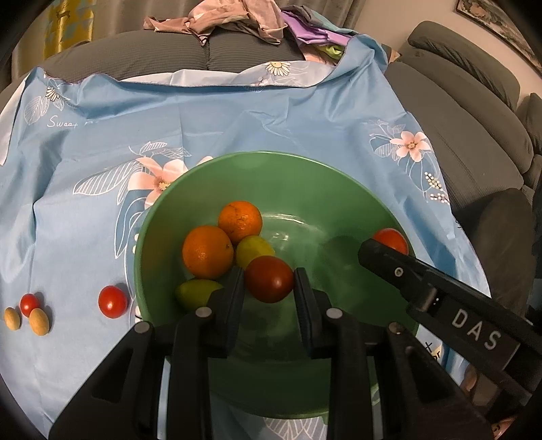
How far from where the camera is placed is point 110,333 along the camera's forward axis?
0.12 metres

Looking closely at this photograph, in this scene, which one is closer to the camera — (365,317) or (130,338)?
(130,338)

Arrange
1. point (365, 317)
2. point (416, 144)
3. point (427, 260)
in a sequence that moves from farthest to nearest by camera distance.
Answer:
point (416, 144), point (427, 260), point (365, 317)

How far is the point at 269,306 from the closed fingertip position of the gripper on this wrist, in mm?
56

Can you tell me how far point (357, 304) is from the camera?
17.3 centimetres

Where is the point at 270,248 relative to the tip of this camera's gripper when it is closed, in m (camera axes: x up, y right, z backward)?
(0.012, -0.001, -0.042)

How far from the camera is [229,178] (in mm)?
181

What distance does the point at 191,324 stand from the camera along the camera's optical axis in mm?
66

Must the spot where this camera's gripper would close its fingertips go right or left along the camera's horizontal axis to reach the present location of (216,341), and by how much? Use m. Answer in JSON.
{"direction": "left", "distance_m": 0.020}

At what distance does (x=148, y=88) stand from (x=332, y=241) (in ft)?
1.56

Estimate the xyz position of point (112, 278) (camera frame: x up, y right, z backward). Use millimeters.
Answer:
(-53, -149, -147)

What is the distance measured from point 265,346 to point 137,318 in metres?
0.10

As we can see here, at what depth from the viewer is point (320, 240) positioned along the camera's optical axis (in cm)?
22.1

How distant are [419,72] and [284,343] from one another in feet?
3.03

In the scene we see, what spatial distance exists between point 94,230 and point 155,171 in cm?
10.0

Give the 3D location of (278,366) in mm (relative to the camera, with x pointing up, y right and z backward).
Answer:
(-114, 5, -135)

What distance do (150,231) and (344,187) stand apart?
0.563 feet

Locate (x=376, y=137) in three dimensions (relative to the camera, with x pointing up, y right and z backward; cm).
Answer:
(21.8, 27.1, -45.5)

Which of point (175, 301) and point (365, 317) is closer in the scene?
point (175, 301)

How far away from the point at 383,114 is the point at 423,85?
0.26 meters

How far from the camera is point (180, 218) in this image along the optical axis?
150 millimetres

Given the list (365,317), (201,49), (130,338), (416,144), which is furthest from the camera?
(416,144)

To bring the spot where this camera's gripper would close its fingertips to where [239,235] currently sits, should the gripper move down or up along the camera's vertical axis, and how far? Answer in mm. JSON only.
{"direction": "up", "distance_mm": 22}

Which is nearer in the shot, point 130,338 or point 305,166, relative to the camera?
point 130,338

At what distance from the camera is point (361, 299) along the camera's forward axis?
0.570 ft

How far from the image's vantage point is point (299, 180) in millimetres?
204

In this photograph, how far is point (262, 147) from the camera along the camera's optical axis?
32.1 centimetres
